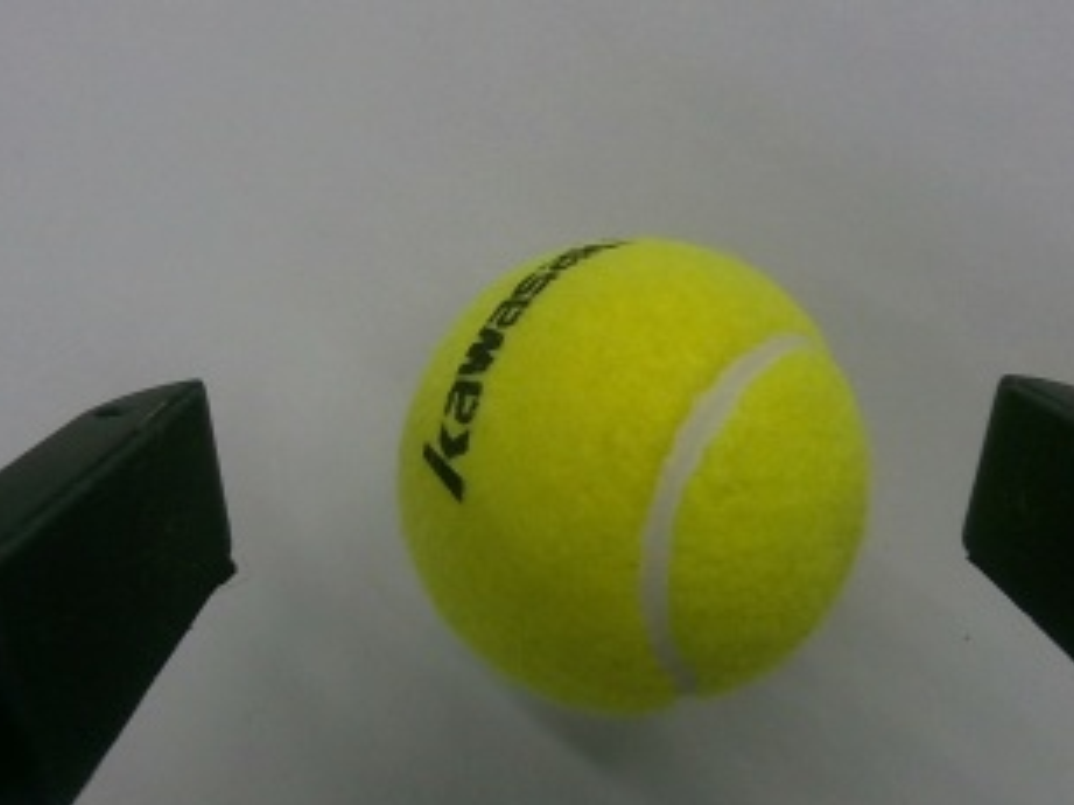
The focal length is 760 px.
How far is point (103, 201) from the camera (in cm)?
16.6
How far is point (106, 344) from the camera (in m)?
0.160
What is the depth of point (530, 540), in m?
0.089
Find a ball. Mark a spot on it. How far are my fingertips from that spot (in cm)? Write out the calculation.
Where the fingertips would meet: pixel (601, 463), depth: about 11.2 cm
Ball: pixel (634, 474), depth: about 8.5 cm
Forward = object depth - fingertip depth = 8.5 - 11.2 = -2.7 cm
Right of the fingertips: about 0.2 cm
Down from the fingertips: about 0.0 cm
Total distance = sqrt(forward^2 + right^2 + down^2) = sqrt((-2.7)^2 + 0.2^2 + 0.0^2) = 2.7 cm
